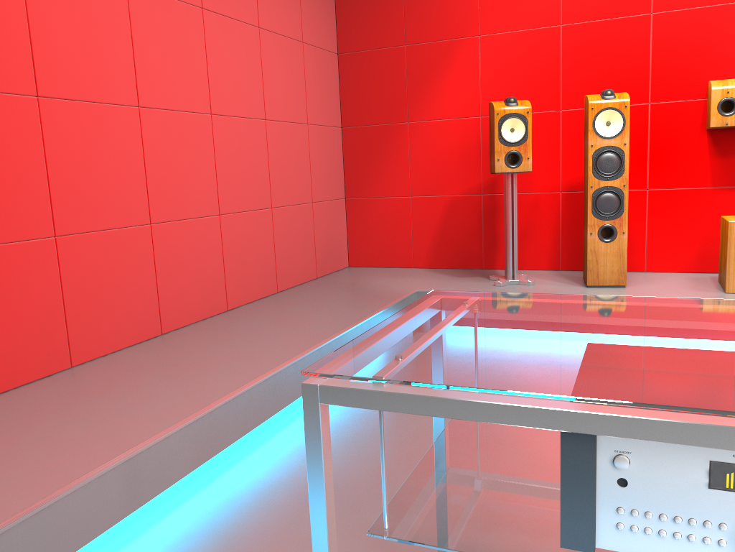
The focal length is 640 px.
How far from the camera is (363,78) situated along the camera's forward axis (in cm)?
439

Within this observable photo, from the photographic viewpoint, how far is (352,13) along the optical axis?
435 centimetres

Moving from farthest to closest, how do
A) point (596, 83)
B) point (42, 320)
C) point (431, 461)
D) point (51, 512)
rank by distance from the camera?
point (596, 83)
point (42, 320)
point (51, 512)
point (431, 461)

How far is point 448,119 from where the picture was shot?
421 cm

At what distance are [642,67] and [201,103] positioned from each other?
8.25 feet

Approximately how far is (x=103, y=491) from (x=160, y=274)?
4.75 feet

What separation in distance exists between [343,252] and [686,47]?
2.48 metres

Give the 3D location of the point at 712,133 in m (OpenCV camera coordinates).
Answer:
(1.96, -0.81, 3.62)

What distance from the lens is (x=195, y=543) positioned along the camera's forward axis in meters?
1.66

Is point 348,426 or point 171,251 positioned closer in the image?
point 348,426

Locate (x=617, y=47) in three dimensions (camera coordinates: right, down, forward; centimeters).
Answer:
(147, -134, 374)

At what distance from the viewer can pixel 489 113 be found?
3725mm

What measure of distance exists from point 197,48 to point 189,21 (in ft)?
0.40

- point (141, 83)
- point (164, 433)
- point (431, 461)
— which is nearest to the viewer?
point (431, 461)

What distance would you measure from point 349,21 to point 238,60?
129 centimetres

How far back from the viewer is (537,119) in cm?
398

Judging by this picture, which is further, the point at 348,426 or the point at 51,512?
the point at 348,426

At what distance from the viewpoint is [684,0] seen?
3.57m

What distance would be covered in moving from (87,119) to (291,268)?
1678 mm

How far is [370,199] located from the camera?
452 centimetres

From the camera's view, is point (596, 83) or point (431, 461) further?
point (596, 83)

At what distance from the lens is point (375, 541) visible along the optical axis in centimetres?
163

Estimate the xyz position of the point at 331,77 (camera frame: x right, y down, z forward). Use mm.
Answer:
(-248, -1357, 4353)
